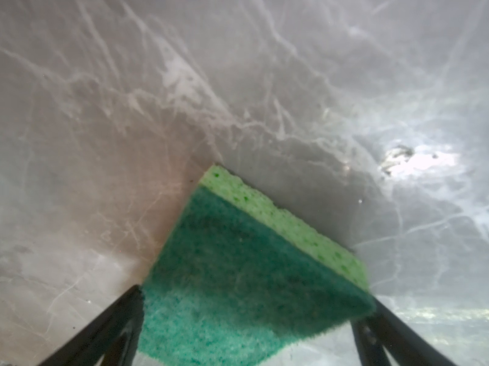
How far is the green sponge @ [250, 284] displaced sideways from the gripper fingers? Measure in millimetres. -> Right: 1 mm
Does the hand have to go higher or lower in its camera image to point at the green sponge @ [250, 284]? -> Up
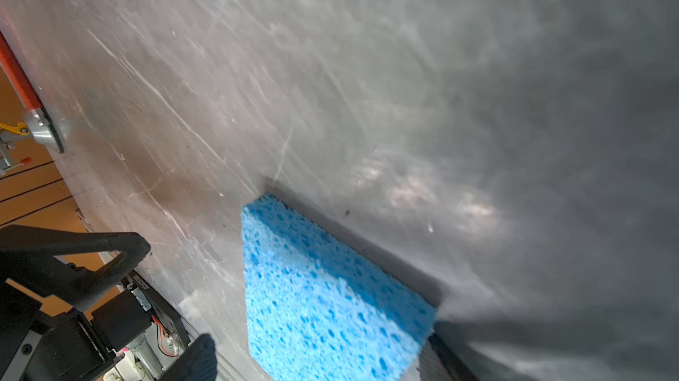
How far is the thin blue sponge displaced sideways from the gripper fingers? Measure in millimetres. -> Right: 7 mm
